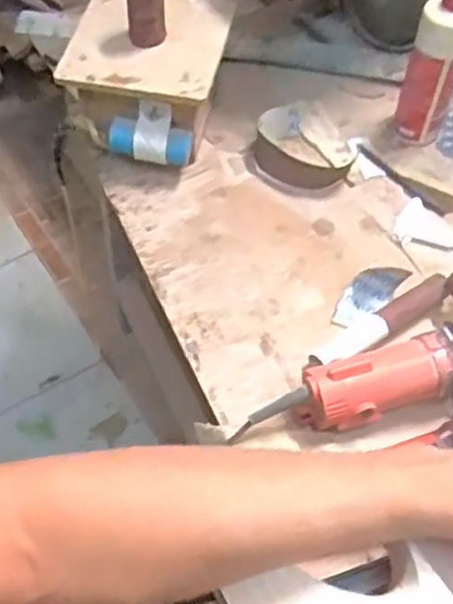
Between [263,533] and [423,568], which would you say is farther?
[423,568]

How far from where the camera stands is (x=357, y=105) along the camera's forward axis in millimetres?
1056

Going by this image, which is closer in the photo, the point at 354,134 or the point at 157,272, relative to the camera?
the point at 157,272

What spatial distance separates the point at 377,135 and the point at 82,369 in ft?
2.921

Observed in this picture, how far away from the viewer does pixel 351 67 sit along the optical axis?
3.572 feet

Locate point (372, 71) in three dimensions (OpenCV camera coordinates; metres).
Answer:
(0.208, -0.331, 1.080)

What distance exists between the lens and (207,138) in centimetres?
102.2

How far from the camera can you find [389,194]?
3.158ft

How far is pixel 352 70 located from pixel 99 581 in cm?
93.4

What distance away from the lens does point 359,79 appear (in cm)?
108.0

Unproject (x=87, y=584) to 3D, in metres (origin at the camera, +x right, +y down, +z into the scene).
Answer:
(-0.066, 0.135, 0.315)

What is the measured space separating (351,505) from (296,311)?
0.518 meters

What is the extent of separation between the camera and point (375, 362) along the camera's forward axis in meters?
0.732

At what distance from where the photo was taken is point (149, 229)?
0.918m

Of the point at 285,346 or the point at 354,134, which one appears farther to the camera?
the point at 354,134

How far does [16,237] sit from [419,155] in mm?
1121

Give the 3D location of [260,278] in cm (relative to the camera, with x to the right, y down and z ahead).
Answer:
(3.9, -2.6, 88.5)

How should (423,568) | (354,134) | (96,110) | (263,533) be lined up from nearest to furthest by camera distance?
(263,533), (423,568), (96,110), (354,134)

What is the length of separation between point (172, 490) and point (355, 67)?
0.893 metres

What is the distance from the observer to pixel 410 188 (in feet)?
3.182

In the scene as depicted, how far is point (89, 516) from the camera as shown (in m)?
0.315

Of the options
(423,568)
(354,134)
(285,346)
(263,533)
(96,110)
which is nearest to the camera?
(263,533)

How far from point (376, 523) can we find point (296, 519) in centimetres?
4.2
